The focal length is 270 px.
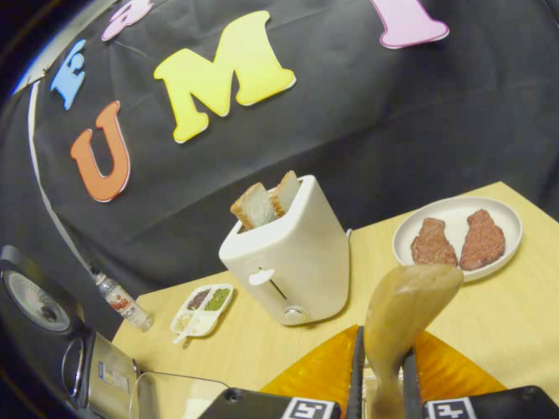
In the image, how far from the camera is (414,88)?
476 millimetres

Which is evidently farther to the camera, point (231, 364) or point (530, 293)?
point (231, 364)

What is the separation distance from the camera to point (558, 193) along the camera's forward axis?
0.438m

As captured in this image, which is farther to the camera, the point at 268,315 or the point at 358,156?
the point at 358,156

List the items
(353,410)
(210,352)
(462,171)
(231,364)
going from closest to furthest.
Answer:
(353,410) < (231,364) < (210,352) < (462,171)

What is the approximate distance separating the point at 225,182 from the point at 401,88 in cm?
47.9

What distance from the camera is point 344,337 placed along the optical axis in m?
0.121

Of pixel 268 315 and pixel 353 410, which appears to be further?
pixel 268 315

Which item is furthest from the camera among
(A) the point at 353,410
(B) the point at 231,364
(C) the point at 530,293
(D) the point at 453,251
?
(B) the point at 231,364

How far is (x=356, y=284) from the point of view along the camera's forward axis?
0.384 m

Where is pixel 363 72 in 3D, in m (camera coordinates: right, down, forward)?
(0.150, -0.340, 0.494)

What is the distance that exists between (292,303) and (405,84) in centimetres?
52.9

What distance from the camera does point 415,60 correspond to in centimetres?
45.0

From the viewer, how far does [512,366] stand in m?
0.134

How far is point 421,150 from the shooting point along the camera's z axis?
1.714ft

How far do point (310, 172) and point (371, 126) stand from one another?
0.179 meters

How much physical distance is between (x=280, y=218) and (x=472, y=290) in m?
0.273

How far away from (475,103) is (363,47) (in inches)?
11.63

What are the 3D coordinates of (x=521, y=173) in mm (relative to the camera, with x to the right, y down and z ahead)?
(583, -119, 461)

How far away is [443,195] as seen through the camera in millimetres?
545

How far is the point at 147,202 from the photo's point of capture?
2.465ft

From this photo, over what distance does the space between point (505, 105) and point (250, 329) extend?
29.97 inches

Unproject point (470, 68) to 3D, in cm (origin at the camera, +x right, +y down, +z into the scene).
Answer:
(38.6, -38.2, 41.5)
